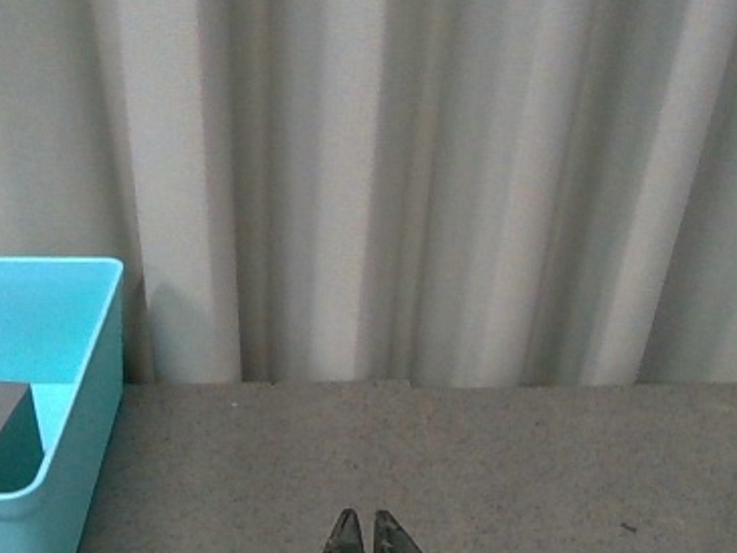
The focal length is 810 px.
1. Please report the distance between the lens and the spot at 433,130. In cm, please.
57.4 centimeters.
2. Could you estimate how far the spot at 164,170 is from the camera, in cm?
Depth: 51.9 centimeters.
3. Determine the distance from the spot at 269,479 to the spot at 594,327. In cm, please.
Close to 27.7 centimeters.
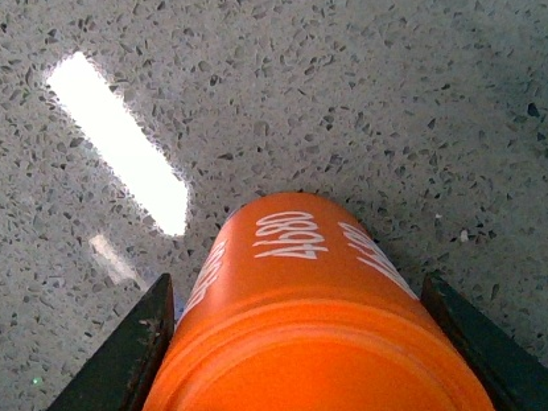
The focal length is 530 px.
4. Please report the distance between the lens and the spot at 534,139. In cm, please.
13.7 centimeters.
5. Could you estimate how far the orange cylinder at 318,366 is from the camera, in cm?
Depth: 6.4 centimeters.
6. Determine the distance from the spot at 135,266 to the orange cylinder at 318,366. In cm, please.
Close to 9.1 centimeters.
